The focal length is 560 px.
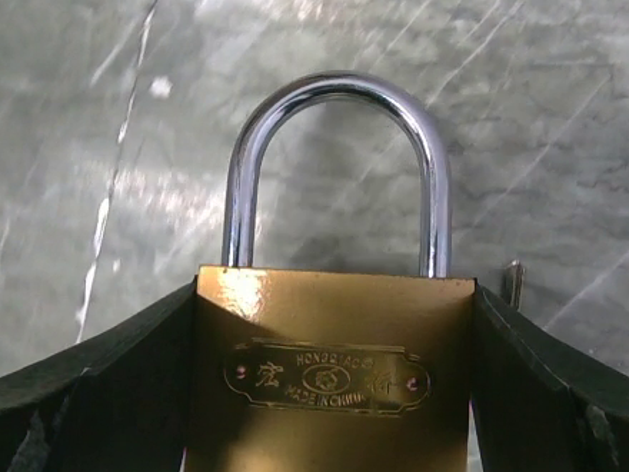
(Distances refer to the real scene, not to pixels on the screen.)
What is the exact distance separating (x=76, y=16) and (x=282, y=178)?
8.0 cm

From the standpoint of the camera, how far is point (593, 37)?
148 mm

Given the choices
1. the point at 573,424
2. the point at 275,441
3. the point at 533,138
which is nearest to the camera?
the point at 573,424

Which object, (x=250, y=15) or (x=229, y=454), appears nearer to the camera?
(x=229, y=454)

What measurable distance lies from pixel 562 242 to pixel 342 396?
0.276 ft

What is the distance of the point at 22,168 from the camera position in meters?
0.192

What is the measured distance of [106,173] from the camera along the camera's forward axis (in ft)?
0.611

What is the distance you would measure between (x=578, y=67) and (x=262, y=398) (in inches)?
4.77

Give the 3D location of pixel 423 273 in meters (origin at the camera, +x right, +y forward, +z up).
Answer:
(0.028, 0.141, -0.010)

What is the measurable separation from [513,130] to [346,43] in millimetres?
55

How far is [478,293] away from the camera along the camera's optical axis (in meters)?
0.128

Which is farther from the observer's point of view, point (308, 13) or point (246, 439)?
point (308, 13)

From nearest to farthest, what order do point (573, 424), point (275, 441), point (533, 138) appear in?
point (573, 424), point (275, 441), point (533, 138)

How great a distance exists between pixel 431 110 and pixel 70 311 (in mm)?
140

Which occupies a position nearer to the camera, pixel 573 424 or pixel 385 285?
pixel 573 424

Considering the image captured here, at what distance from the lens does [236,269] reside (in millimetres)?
133

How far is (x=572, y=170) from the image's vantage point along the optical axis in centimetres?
15.7

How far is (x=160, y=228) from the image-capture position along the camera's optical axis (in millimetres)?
187

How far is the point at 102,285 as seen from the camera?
0.197m

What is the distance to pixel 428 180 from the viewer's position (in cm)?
14.0

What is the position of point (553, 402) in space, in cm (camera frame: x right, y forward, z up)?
(3.2, 7.4, -2.2)

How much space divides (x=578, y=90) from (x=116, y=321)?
16.5cm

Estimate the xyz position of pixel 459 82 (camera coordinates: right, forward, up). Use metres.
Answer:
(0.042, 0.158, 0.044)
